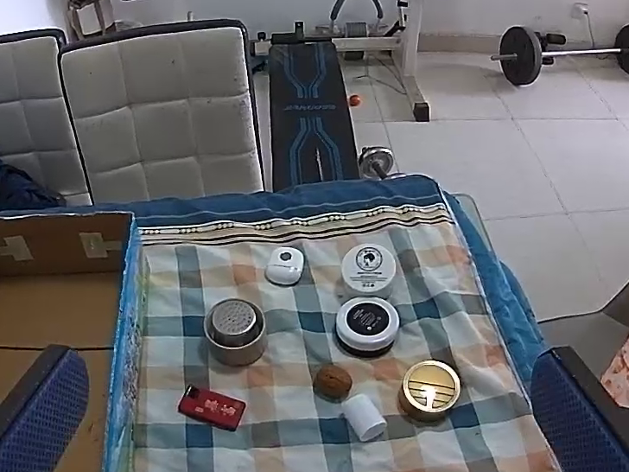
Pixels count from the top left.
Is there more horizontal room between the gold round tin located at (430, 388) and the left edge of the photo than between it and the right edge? Yes
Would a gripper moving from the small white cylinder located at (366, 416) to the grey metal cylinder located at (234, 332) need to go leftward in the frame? Yes
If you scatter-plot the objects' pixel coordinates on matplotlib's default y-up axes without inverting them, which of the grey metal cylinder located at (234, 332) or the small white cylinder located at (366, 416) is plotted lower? The grey metal cylinder
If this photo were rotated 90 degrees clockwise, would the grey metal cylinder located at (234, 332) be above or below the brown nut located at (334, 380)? Above
